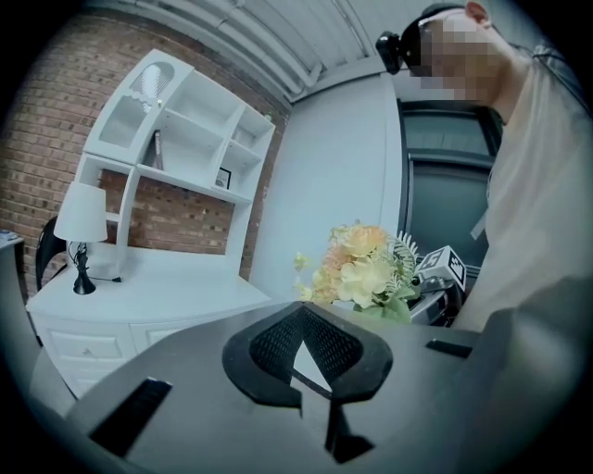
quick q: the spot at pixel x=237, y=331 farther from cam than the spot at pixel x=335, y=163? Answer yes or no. No.
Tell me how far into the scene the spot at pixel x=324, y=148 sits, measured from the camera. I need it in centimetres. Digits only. 101.9
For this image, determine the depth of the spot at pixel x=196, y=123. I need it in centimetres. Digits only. 52.5
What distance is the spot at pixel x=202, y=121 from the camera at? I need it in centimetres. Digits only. 69.0
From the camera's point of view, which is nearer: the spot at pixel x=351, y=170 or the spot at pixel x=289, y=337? spot at pixel x=289, y=337
